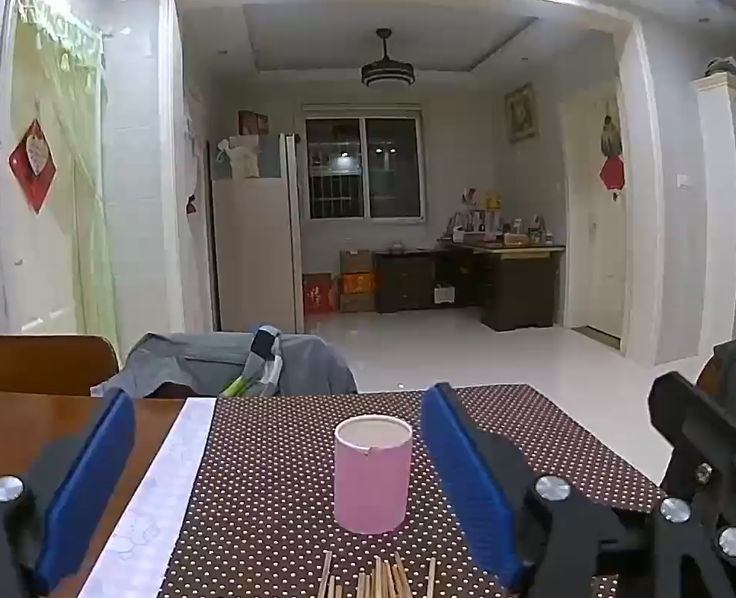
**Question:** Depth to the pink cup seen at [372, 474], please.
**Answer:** 427 mm

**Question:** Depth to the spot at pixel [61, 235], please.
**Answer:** 1733 mm

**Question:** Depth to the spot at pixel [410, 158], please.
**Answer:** 4544 mm

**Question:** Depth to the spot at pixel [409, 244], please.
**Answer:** 4689 mm

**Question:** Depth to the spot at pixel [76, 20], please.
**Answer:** 1467 mm

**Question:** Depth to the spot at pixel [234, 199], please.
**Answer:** 3402 mm

